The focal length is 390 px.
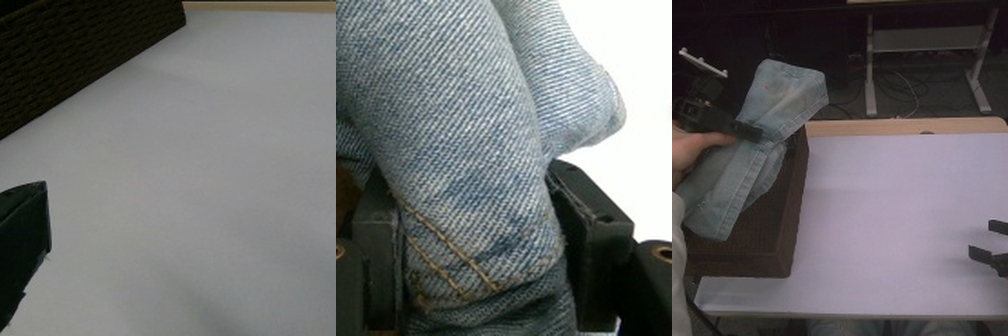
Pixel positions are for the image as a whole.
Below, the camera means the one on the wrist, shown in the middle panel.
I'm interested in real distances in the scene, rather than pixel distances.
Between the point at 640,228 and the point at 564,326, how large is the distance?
41.1cm

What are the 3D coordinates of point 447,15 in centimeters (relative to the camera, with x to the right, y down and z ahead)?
(-1.0, -2.8, 7.1)

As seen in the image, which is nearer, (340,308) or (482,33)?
(340,308)

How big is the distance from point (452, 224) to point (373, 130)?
24mm

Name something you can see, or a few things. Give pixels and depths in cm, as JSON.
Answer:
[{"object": "jeans", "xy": [464, 219], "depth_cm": 7.4}]

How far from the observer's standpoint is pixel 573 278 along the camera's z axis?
0.273ft

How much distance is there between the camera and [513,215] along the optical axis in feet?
0.245

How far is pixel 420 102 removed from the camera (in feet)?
0.230

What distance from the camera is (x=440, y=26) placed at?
0.231 ft

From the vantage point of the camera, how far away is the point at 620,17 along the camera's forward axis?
56.1cm

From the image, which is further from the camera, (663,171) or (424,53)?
(663,171)

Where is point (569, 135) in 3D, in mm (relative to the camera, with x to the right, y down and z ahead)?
(15, -8, 98)

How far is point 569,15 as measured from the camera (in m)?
0.527

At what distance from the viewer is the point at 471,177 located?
0.073 meters

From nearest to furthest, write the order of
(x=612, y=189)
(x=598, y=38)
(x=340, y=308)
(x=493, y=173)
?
(x=340, y=308) → (x=493, y=173) → (x=612, y=189) → (x=598, y=38)

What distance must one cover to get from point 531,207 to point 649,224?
42.9 centimetres

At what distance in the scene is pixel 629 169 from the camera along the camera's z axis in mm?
486

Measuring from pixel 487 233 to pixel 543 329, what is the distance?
0.074ft
